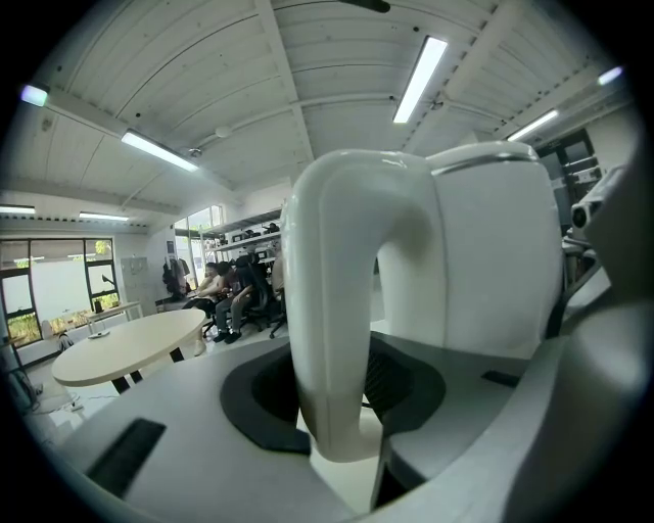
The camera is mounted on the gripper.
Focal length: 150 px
depth reading for pixel [291, 184]: 2.85 metres
dist pixel [289, 176] to pixel [229, 180]: 1.26 metres
depth at pixel [229, 180]: 2.63 metres
pixel [234, 197] depth from viewpoint: 3.15 metres
lens-to-pixel [263, 164] distance: 2.50 metres
measured depth of pixel [228, 186]: 2.65 metres
